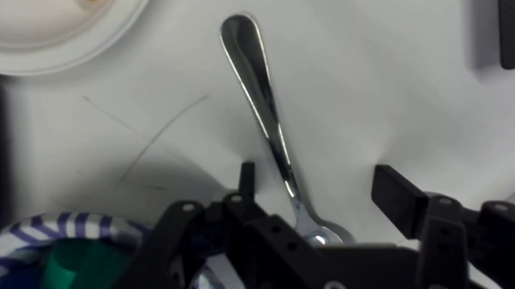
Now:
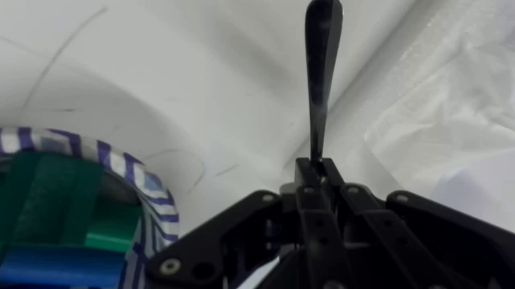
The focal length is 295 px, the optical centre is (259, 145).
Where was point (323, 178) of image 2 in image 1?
on the gripper
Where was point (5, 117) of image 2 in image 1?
[104, 188]
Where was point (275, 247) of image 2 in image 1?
on the gripper
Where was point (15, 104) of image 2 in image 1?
[114, 178]
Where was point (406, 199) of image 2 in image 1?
on the gripper
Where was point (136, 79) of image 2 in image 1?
[226, 166]
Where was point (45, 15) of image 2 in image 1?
[153, 99]
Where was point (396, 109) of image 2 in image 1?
out of view
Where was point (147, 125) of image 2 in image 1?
hidden
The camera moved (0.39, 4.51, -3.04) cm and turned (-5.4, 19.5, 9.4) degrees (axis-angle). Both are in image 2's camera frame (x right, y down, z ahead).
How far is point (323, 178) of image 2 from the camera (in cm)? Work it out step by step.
Match in image 1: it moves with the camera, so can't triangulate
Depth by eye ≈ 15.2 cm
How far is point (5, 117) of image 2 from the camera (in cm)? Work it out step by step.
Match in image 1: (104, 188)
Lens distortion: small
Without the rotation = (104, 188) rotated by (5.4, -19.5, -9.4) degrees = (-44, 209)
Parallax in y = 209 - 117 = 92 px
Pixels from centre = 209 - 145 = 64 px
Depth = (focal length · move down - pixels from centre · move ahead) / parallax = (295 · 4.51 - 64 · (-3.04)) / 92 = (1330.45 - (-194.56)) / 92 = 1525.01 / 92 = 16.6 cm
